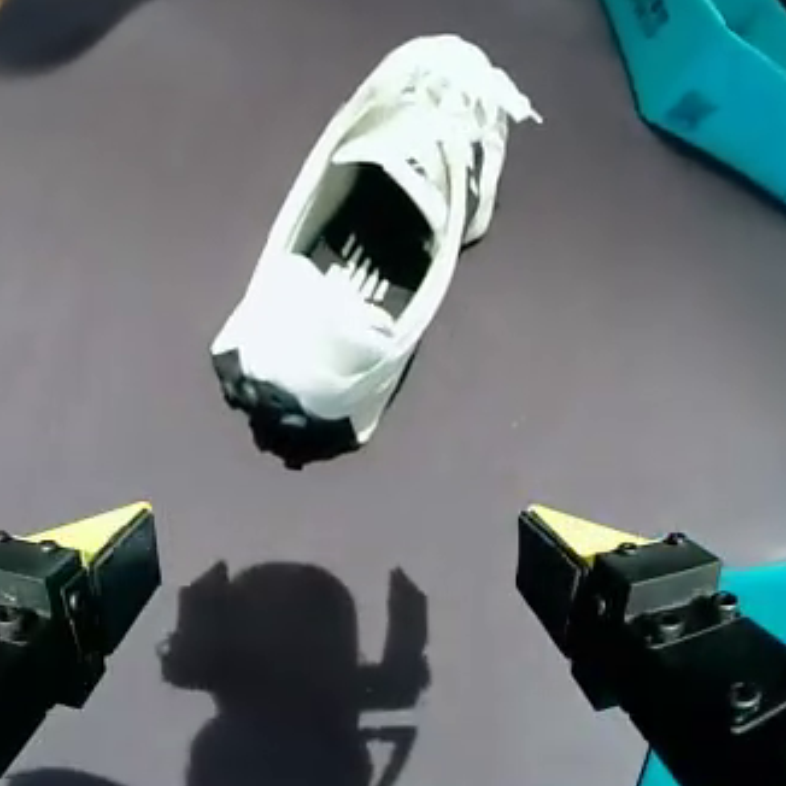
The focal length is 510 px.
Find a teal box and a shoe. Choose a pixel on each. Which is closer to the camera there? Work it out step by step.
Teal box: at (726, 75), depth ≈ 31.9 cm
Shoe: at (447, 116), depth ≈ 22.2 cm
Depths: 22.2 < 31.9
Closer: shoe
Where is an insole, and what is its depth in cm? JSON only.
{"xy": [372, 242], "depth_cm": 25.9}
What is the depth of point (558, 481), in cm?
27.1
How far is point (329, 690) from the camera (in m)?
0.21
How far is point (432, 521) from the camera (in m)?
0.25
